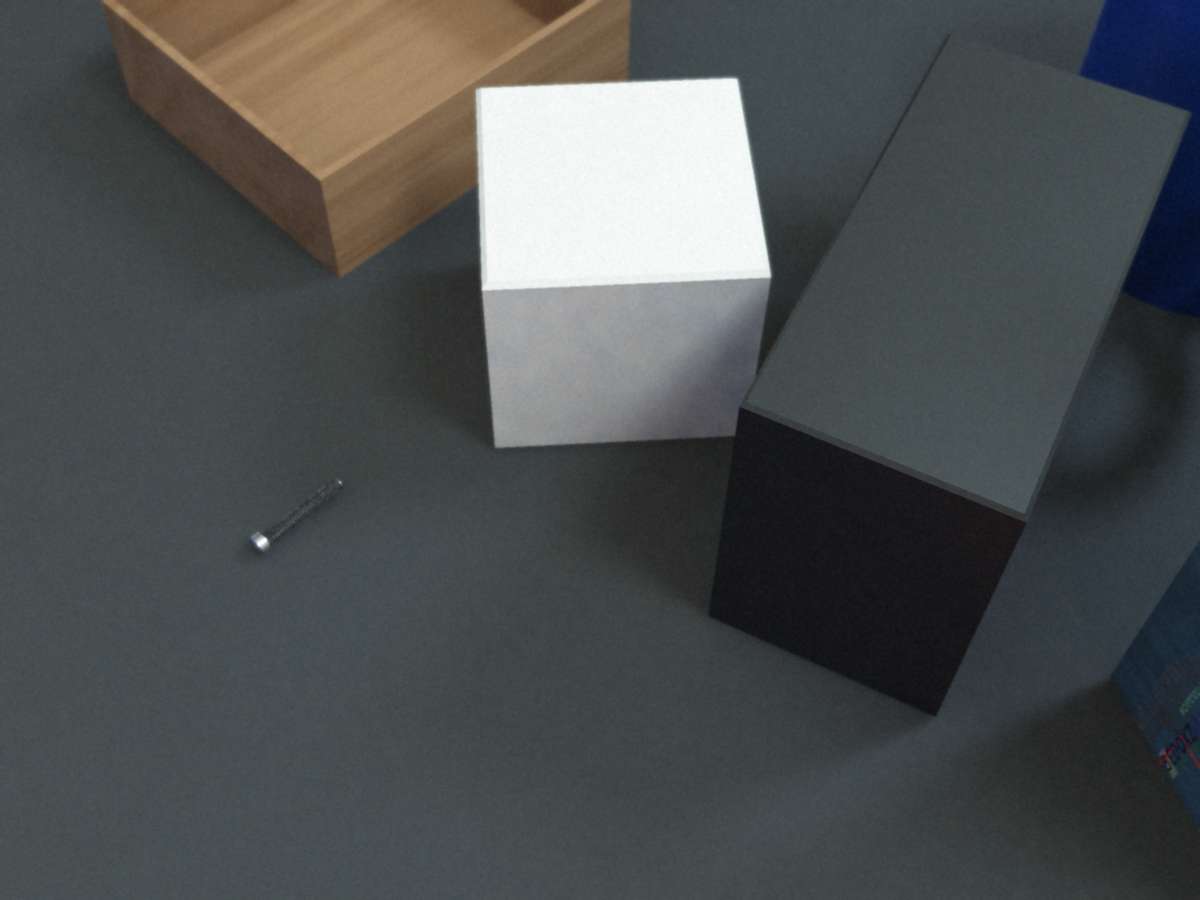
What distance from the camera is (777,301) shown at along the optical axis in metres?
0.342

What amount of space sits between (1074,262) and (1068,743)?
9.1cm

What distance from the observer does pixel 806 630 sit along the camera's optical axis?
0.282m

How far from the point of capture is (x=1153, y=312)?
34.2cm

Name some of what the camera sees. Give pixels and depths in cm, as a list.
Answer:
- box (935, 368): 24.2 cm

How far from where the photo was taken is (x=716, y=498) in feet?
1.025

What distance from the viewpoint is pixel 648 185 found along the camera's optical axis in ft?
0.949

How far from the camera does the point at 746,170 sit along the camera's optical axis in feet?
0.957

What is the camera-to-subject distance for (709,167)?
11.50 inches

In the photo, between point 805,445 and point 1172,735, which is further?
point 1172,735

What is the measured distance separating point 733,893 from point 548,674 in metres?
0.054

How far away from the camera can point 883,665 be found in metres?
0.279

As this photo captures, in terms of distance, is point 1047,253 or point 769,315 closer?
point 1047,253

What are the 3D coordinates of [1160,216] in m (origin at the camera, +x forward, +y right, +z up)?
(0.324, 0.120, 0.050)

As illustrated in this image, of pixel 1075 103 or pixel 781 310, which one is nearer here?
pixel 1075 103

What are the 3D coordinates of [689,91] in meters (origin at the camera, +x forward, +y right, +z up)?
(0.304, 0.018, 0.072)

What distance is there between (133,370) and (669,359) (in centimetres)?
12.0

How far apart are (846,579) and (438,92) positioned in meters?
0.179
